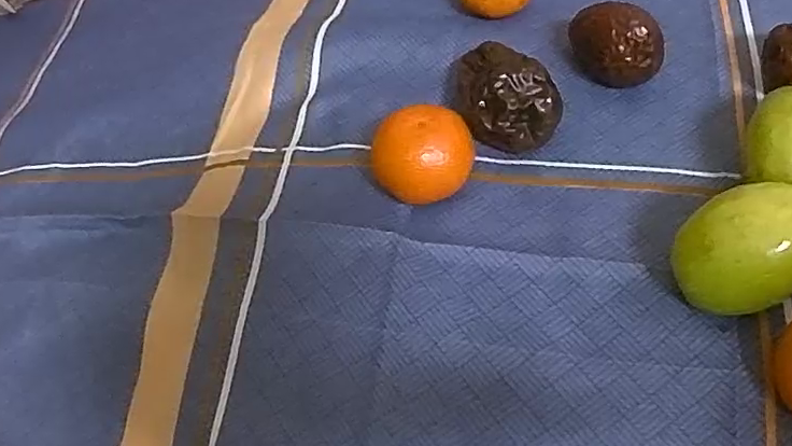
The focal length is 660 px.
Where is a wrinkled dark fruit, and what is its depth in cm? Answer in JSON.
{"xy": [509, 100], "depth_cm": 23.2}
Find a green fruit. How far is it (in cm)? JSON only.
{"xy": [748, 247], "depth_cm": 17.7}
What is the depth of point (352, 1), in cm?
32.1
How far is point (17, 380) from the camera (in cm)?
25.9
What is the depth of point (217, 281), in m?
0.255
